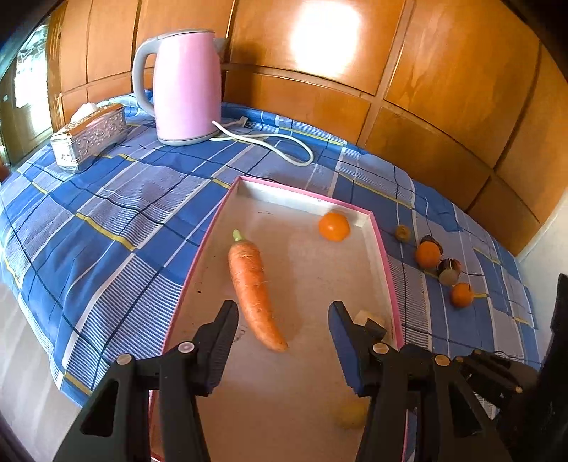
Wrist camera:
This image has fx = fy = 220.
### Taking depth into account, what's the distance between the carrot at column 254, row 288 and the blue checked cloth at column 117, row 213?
0.214 m

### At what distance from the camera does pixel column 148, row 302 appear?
0.168 m

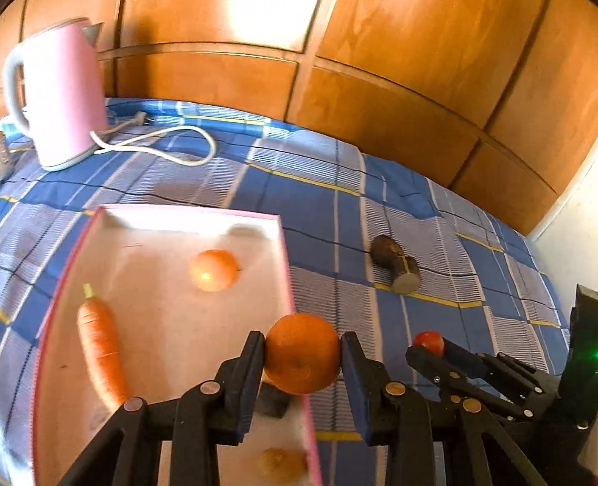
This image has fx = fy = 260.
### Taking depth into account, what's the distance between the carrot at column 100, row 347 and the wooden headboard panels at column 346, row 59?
0.491 m

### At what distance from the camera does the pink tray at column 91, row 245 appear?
0.184 m

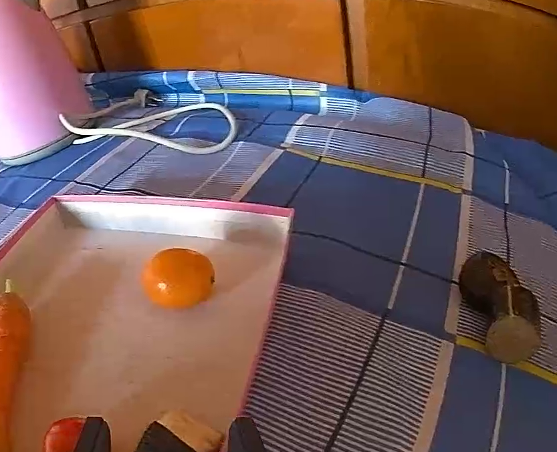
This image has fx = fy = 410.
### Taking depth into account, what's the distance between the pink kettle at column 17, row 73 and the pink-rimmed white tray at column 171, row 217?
0.299 m

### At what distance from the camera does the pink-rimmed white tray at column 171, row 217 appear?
0.275 m

